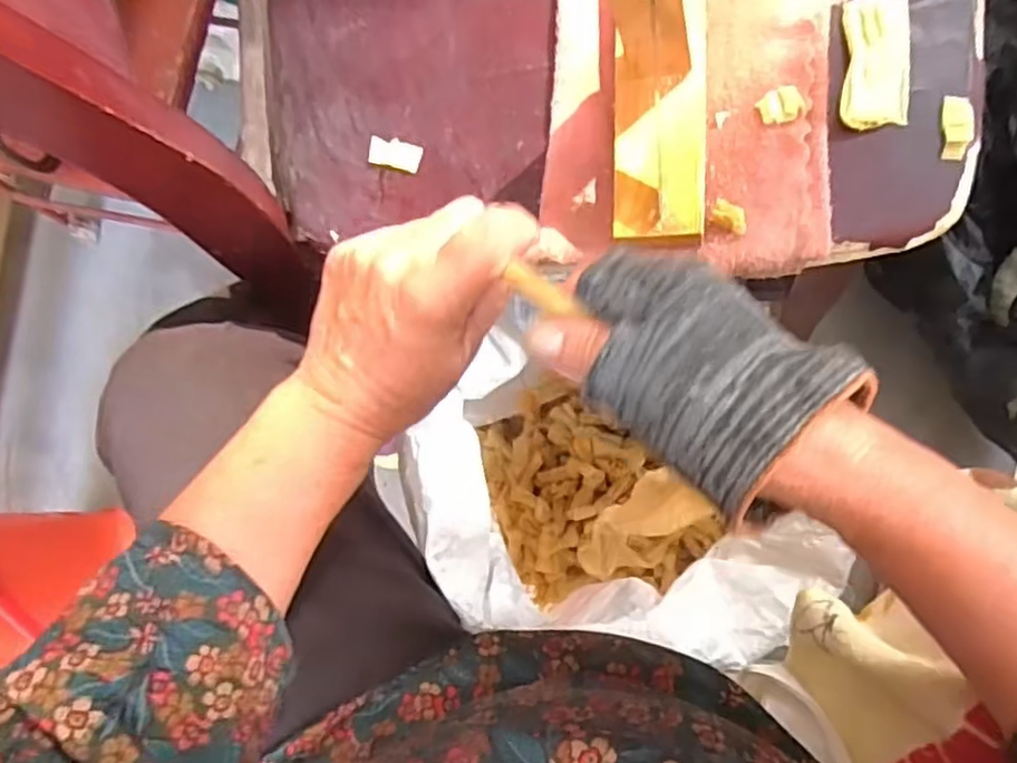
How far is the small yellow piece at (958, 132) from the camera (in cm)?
37.7
